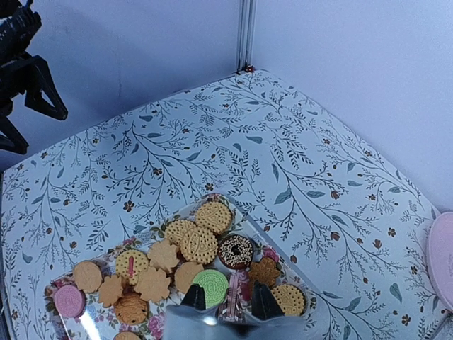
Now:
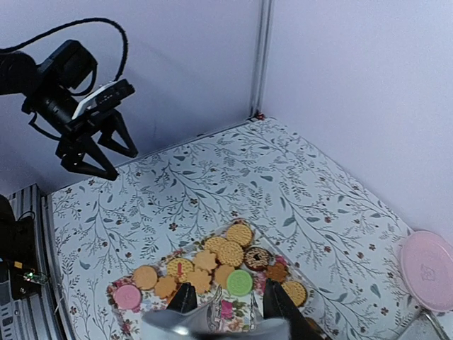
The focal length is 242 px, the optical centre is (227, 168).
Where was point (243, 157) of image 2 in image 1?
[226, 114]
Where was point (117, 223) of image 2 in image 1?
[65, 203]
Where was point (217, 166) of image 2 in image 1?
[191, 126]
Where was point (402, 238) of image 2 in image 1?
[426, 220]
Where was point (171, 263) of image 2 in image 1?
[121, 256]
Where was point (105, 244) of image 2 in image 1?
[49, 230]
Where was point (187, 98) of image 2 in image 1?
[157, 47]
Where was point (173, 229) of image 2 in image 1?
[129, 210]
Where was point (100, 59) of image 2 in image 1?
[46, 8]
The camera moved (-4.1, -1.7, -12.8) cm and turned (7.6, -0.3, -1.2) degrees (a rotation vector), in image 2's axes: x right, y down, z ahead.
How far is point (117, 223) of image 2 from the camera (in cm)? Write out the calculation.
Match in image 1: (65, 203)
Lens distortion: too large to triangulate
Depth: about 45.0 cm
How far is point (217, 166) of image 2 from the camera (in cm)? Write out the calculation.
Match in image 1: (191, 126)
Lens distortion: small
Without the rotation = (191, 126) rotated by (-7.6, 0.3, 1.2) degrees = (193, 158)
Disparity in x = 193 - 217 = -24 px
Pixels from centre = 193 - 227 = -34 px
Depth = (focal length * move right - pixels from centre * move ahead) / disparity = (242 * (-4.1) - (-34) * (-12.8)) / (-24) = (-992.2 - 435.2) / (-24) = -1427.4 / (-24) = 59.5 cm
